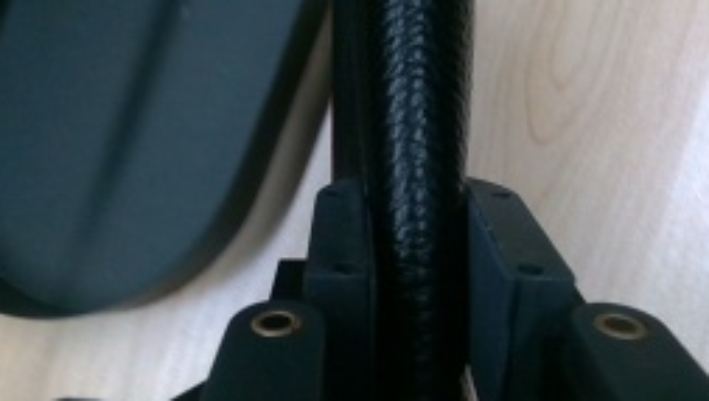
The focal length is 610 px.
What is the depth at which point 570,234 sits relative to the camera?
0.696 feet

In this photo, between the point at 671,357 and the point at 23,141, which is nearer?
the point at 671,357

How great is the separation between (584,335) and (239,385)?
39 millimetres

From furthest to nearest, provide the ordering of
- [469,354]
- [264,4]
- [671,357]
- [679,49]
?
[264,4] > [679,49] > [469,354] > [671,357]

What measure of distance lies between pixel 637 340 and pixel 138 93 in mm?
228

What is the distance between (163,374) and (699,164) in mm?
210

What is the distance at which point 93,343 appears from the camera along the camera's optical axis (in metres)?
0.245

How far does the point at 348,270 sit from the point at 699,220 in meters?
0.170

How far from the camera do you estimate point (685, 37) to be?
210mm

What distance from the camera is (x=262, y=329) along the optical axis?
72mm

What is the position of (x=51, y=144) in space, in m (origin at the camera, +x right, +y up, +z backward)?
(-0.129, 0.024, -0.257)

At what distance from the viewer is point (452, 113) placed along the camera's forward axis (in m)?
0.100

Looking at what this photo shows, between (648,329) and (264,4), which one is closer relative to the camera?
(648,329)

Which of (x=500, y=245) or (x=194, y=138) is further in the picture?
(x=194, y=138)

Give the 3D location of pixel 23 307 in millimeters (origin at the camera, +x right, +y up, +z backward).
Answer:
(-127, -41, -231)

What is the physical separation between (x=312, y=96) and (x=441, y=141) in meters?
0.145

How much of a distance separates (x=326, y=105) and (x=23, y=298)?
0.145m

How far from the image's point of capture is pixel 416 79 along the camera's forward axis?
3.85 inches

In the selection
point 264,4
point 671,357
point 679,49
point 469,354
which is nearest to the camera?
point 671,357

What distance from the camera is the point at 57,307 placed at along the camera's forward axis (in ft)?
0.794

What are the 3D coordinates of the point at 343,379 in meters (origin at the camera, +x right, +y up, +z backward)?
(-0.001, -0.024, -0.080)

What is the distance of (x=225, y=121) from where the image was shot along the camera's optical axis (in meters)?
0.241

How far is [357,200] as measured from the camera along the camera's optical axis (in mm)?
102
